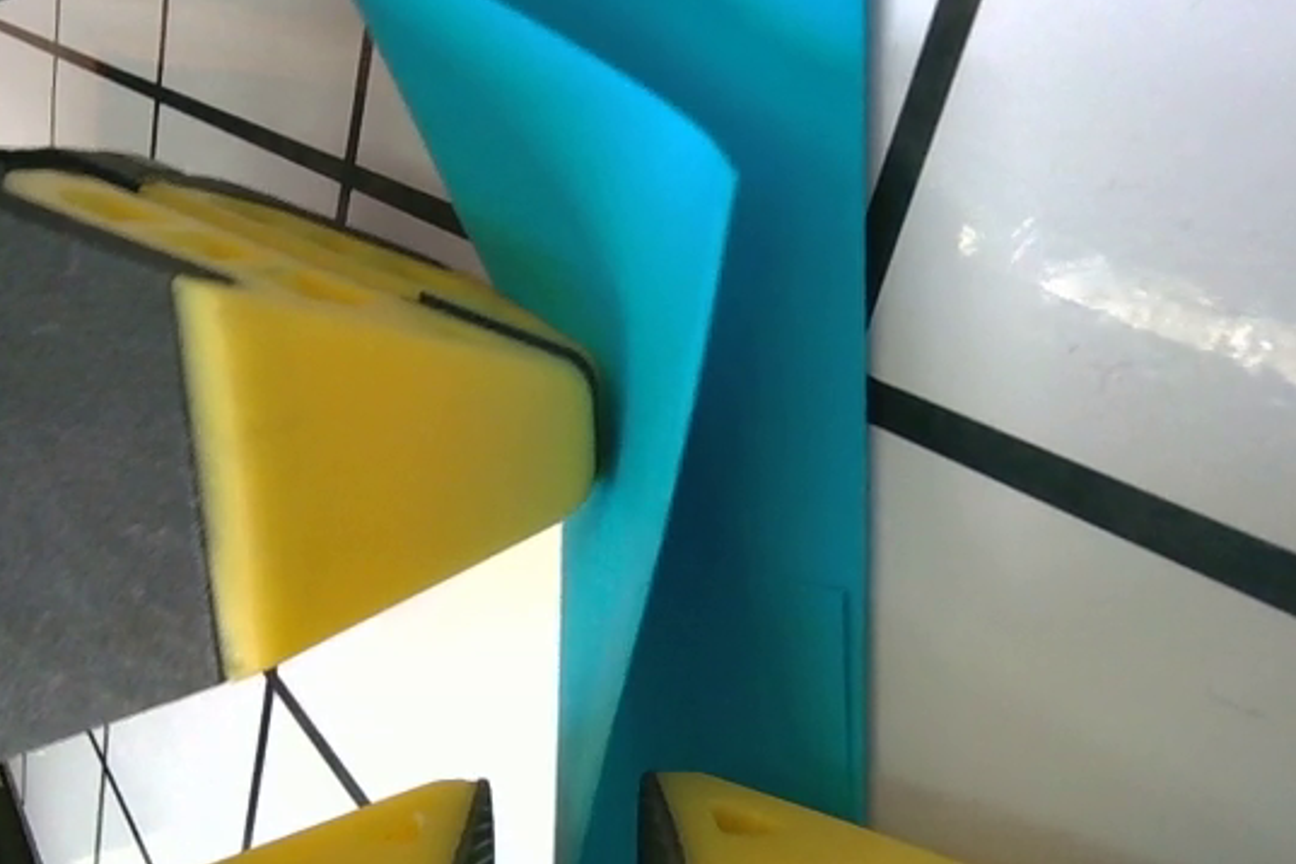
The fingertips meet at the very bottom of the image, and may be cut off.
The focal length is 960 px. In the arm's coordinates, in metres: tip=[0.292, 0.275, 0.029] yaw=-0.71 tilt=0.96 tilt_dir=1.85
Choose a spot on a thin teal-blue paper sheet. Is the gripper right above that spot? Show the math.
Thin teal-blue paper sheet: at (722, 10)
Spot straight below the gripper: (656, 796)
Offset right in the image ≈ 0.008 m
Offset up in the image ≈ 0.081 m
Image right, in the arm's axes = (cos(yaw), sin(yaw)) = (cos(-0.71), sin(-0.71)) = (0.758, -0.652)
Image up, in the arm's axes = (-sin(yaw), cos(yaw)) = (0.652, 0.758)
Move = offset right × image right + offset up × image up = 0.008 × (0.758, -0.652) + 0.081 × (0.652, 0.758) = (0.059, 0.056) m
New position = tip + move = (0.292, 0.275) + (0.059, 0.056) = (0.351, 0.331) m
Distance to move = √(0.059² + 0.056²) = 0.081 m
Lined up (within 0.02 m)? 0.081 ≥ 0.02, so no
